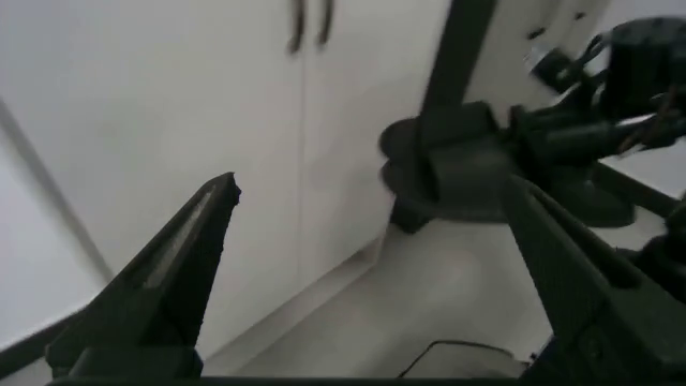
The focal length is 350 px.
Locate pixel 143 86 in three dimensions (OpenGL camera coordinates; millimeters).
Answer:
(-119, 68, -213)

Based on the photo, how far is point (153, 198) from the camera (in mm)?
255

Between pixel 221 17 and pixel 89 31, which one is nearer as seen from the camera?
pixel 89 31

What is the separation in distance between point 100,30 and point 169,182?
0.108 metres

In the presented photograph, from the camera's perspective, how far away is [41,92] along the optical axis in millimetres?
177

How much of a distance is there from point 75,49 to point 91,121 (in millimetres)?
39

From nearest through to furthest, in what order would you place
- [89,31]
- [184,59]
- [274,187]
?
1. [89,31]
2. [184,59]
3. [274,187]

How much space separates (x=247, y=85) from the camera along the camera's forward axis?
0.271 m

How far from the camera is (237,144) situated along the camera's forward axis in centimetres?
29.1

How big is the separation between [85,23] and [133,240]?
14.8 centimetres

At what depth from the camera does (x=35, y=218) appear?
0.660 feet

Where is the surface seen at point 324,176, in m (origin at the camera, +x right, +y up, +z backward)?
(-0.017, 0.024, -0.412)

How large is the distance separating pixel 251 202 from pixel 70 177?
0.505 ft

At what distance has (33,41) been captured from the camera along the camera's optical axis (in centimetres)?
16.6

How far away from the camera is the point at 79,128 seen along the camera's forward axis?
0.646ft

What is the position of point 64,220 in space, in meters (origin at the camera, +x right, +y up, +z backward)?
(-0.168, -0.014, -0.214)

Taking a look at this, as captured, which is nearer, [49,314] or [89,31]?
[89,31]

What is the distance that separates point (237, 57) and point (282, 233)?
0.209 meters

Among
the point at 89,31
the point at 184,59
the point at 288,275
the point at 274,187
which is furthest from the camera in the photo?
the point at 288,275

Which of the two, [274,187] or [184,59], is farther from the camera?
[274,187]

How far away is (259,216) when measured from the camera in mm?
359

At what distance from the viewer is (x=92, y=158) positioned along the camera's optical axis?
21.0cm
